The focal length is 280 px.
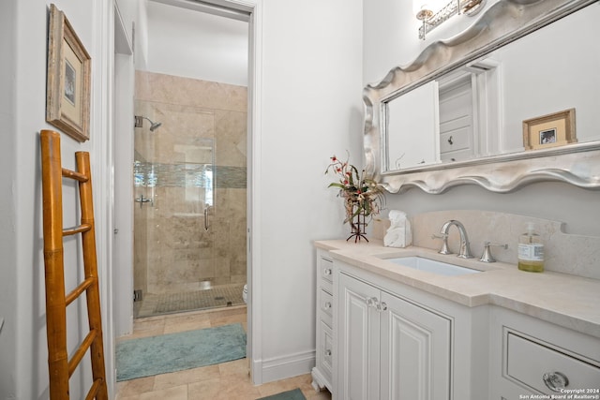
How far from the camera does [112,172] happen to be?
1585mm

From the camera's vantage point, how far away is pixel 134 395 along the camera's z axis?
161 centimetres

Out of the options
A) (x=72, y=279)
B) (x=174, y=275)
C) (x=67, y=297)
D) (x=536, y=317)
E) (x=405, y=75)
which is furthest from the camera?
(x=174, y=275)

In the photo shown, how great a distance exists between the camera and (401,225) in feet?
5.20

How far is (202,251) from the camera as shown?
11.1 feet

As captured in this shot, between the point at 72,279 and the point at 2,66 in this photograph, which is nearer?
the point at 2,66

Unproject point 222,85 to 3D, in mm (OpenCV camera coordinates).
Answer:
(-937, -1386, 3449)

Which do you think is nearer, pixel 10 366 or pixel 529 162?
pixel 10 366

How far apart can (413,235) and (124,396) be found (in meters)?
1.88

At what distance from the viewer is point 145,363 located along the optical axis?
75.1 inches

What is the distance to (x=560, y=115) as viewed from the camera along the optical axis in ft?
3.28

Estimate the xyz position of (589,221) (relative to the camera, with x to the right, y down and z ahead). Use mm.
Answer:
(958, 71, 943)

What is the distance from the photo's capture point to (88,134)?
4.11 ft

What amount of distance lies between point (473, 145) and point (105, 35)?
187cm

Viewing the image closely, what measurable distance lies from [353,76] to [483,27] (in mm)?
943

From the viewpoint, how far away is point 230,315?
2689 millimetres

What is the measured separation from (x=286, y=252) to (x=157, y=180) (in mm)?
2055

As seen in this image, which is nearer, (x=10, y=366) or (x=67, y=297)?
(x=10, y=366)

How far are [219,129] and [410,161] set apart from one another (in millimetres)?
2433

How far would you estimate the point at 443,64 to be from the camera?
1.44 metres

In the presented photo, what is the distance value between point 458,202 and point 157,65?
11.1 feet

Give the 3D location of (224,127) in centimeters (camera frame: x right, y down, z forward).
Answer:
(-91, -87, 343)

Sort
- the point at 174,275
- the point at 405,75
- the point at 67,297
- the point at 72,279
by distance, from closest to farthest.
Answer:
the point at 67,297 < the point at 72,279 < the point at 405,75 < the point at 174,275
